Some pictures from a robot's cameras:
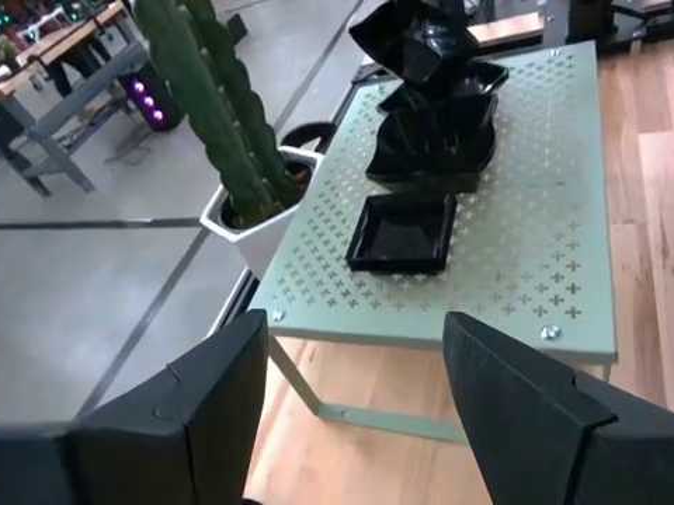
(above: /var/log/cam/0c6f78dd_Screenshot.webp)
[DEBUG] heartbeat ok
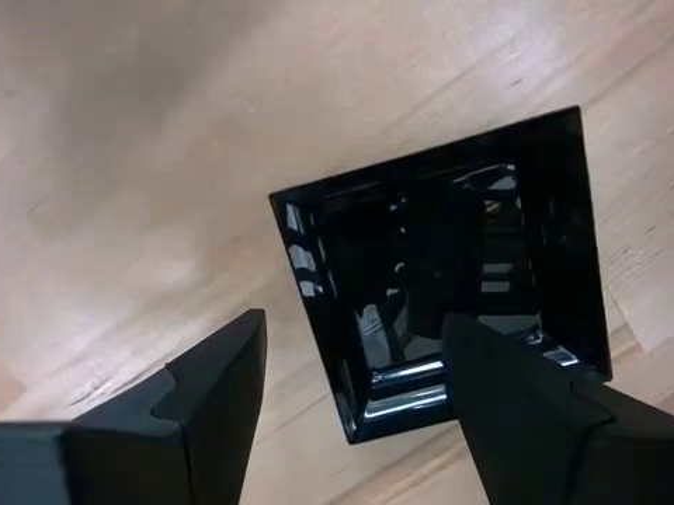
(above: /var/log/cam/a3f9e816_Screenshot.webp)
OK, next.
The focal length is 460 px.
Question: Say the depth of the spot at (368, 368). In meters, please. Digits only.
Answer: 0.12

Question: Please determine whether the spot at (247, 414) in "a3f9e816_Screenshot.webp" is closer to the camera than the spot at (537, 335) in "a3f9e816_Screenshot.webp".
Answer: Yes.

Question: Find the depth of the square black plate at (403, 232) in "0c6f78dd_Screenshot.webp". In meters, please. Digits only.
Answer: 0.31

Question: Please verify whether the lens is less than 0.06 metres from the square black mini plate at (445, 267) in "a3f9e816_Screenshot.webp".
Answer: No.

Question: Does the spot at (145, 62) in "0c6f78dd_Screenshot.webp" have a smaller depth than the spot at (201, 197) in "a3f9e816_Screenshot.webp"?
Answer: No.

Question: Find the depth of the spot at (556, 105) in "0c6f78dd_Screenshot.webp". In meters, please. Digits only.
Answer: 0.36

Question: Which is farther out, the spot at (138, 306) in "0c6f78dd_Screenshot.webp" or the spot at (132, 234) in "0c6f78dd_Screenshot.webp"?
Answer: spot at (132, 234) in "0c6f78dd_Screenshot.webp"

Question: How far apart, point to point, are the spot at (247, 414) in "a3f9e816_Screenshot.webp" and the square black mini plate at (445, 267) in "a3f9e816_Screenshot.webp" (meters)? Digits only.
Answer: 0.06

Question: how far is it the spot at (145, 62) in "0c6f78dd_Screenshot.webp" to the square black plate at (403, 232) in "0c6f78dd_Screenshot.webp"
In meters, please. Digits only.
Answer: 3.52

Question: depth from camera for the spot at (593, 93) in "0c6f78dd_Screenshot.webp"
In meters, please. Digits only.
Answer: 0.36

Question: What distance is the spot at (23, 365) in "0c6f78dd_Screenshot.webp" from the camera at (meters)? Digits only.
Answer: 2.10

